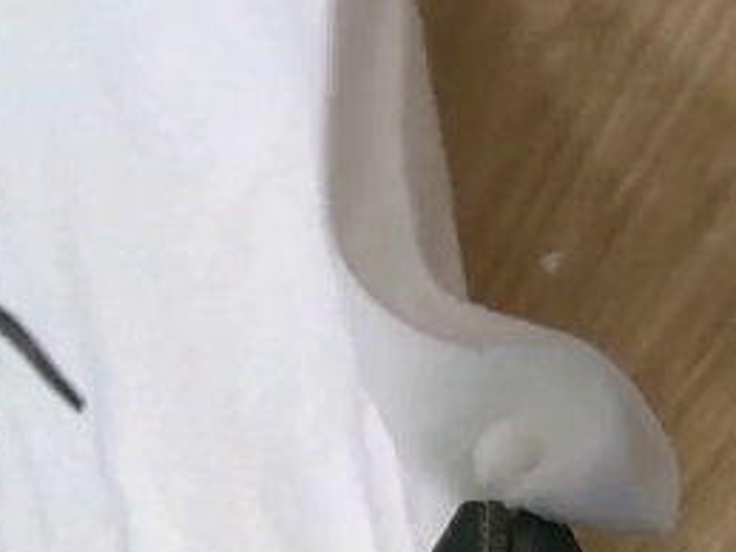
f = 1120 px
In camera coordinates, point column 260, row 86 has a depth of 220 mm.
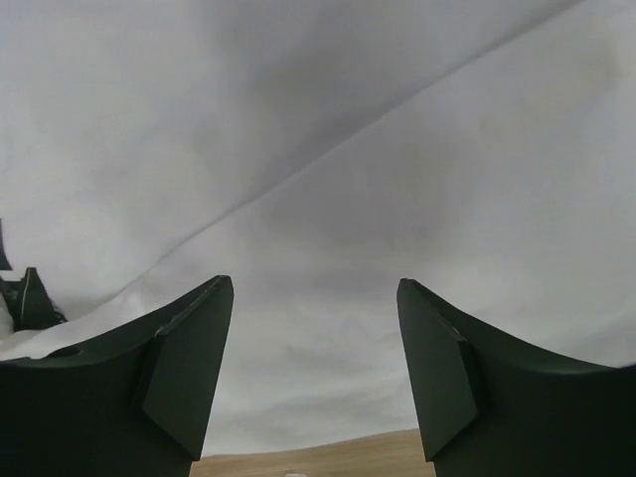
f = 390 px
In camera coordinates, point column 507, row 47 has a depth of 127 mm.
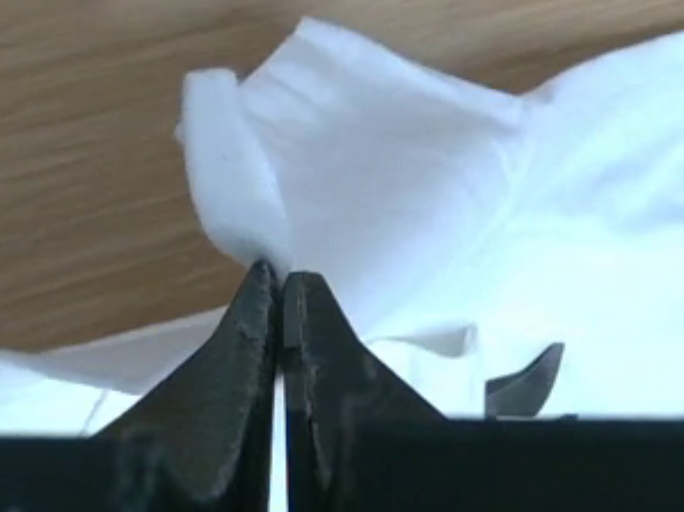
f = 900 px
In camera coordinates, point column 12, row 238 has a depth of 304 mm.
